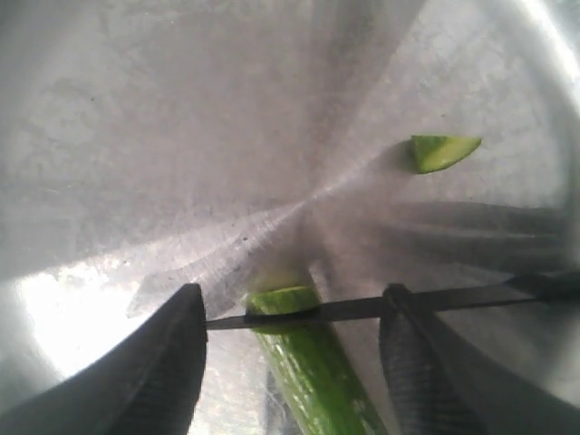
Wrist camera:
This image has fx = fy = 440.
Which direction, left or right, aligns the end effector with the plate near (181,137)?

Left

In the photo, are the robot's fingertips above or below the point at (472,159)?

Below

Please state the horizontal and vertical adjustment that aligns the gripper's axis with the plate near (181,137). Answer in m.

Left: 0.041 m and up: 0.035 m

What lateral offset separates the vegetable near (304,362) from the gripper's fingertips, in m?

Right: 0.004 m

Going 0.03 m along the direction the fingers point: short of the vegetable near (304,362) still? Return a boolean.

False

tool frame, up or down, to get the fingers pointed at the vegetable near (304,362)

Down

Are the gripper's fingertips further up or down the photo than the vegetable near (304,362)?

Up

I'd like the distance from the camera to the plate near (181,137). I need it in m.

0.163 m

